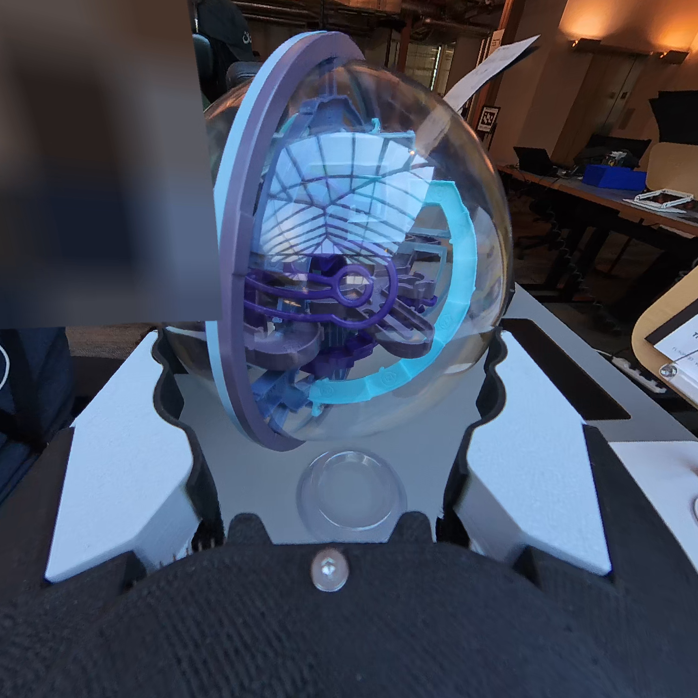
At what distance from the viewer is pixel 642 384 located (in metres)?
1.664

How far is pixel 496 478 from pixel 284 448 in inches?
2.96

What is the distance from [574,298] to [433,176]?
2.894m

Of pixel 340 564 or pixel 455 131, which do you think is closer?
pixel 340 564

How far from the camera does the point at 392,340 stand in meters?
0.106

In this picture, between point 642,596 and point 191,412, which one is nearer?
point 642,596

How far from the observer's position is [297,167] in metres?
0.093

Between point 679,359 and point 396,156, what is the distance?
371 millimetres

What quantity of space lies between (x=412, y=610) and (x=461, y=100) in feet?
4.180

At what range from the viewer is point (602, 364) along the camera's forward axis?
567 millimetres

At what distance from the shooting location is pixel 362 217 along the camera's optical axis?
9.8cm

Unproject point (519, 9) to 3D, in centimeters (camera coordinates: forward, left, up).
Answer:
(398.4, -206.0, 413.0)

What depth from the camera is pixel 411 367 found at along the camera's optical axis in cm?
11.2

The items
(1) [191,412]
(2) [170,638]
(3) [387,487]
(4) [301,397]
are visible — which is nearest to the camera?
(2) [170,638]

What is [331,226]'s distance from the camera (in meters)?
0.096

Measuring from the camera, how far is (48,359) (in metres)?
0.320

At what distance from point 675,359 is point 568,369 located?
0.730 ft

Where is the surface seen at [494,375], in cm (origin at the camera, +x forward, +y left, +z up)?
(9.9, -4.3, -0.8)

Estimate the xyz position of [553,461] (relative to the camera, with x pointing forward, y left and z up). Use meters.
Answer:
(0.074, -0.044, -0.024)

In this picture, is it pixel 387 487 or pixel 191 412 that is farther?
pixel 191 412

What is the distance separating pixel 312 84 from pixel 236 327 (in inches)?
3.03

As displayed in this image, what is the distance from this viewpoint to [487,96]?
14.659 ft

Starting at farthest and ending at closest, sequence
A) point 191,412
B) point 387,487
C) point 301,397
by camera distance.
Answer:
point 191,412, point 387,487, point 301,397
